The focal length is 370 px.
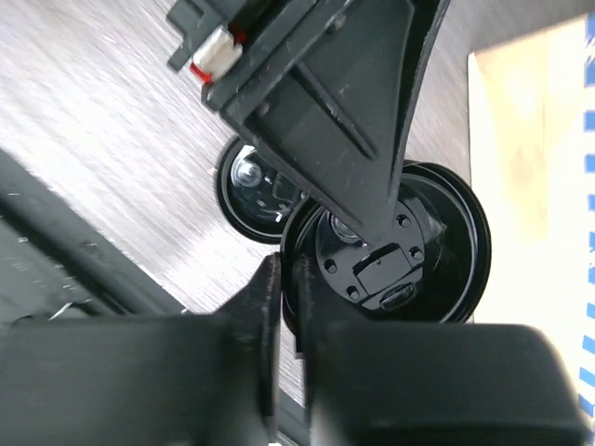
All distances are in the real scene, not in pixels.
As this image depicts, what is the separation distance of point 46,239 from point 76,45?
0.146 m

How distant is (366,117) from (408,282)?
3.15 inches

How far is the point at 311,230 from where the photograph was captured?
0.141 m

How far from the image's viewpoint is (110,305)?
11.59 inches

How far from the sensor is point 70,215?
0.274 meters

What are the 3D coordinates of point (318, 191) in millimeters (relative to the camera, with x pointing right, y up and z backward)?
(6, 10, -116)

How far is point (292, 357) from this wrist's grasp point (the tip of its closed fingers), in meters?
0.205

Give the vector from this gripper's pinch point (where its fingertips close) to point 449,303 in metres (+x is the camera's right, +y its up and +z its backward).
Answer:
(0.069, -0.017, -0.009)

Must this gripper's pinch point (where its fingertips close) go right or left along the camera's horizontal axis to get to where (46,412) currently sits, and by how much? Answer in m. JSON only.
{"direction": "left", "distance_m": 0.018}

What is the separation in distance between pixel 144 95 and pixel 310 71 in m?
0.200

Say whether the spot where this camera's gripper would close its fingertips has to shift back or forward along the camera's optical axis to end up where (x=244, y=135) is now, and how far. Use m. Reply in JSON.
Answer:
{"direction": "back", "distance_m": 0.055}

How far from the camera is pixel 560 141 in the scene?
0.700 ft

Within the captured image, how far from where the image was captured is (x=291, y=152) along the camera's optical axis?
110mm

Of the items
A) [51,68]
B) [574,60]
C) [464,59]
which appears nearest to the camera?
[574,60]

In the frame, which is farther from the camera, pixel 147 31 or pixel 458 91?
pixel 458 91

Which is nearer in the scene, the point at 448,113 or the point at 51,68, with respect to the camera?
the point at 51,68

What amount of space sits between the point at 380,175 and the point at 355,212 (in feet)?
0.051

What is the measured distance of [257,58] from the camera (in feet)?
0.281

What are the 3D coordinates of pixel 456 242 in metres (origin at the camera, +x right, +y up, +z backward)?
(0.067, -0.008, -0.155)

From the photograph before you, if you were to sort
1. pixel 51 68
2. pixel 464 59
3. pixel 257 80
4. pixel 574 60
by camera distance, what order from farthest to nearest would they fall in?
1. pixel 464 59
2. pixel 51 68
3. pixel 574 60
4. pixel 257 80

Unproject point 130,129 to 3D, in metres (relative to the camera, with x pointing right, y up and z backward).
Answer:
(-0.122, 0.067, -0.261)

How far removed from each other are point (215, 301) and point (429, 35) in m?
0.094

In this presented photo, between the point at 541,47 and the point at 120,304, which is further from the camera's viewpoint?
the point at 120,304

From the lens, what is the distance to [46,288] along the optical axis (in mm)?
280

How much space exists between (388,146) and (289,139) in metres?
0.036

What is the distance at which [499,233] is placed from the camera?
28.8 centimetres

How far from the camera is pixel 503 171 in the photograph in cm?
26.5
